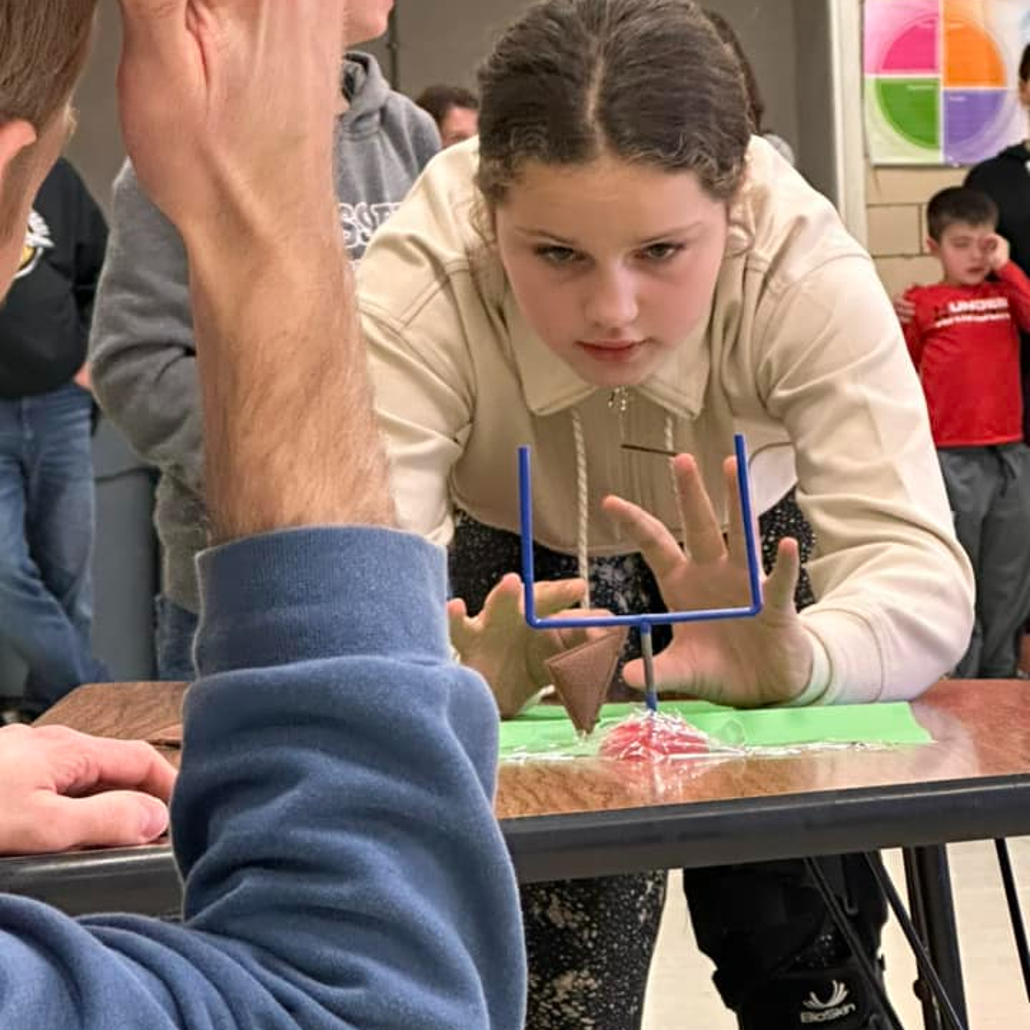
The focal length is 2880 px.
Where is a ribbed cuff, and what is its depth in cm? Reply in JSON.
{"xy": [322, 598], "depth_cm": 106.6}
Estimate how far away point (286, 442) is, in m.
1.077
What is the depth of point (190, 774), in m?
1.072
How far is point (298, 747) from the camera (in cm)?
105.6
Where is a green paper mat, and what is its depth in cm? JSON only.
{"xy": [720, 727], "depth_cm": 172.3}
